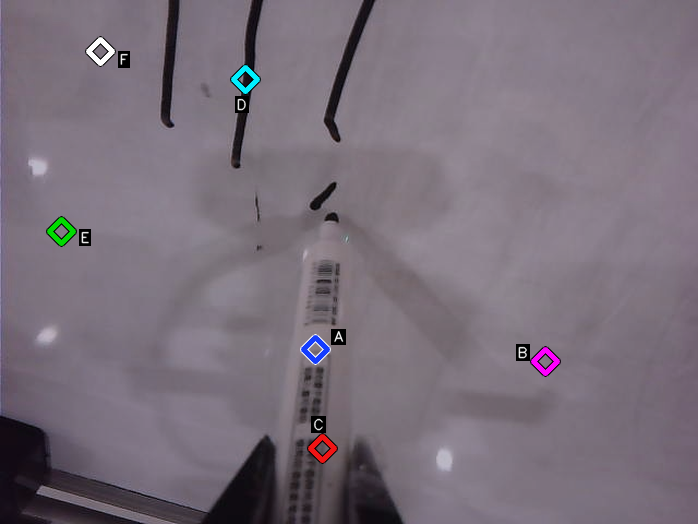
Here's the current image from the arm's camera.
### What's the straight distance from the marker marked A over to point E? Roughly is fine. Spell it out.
Thirteen centimetres

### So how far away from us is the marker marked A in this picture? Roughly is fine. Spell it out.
Eleven centimetres

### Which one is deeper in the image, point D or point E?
Point E

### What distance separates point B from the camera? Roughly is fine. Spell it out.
Nineteen centimetres

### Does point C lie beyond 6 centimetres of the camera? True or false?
True

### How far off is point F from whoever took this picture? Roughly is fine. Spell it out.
Fifteen centimetres

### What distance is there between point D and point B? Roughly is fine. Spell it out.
Fifteen centimetres

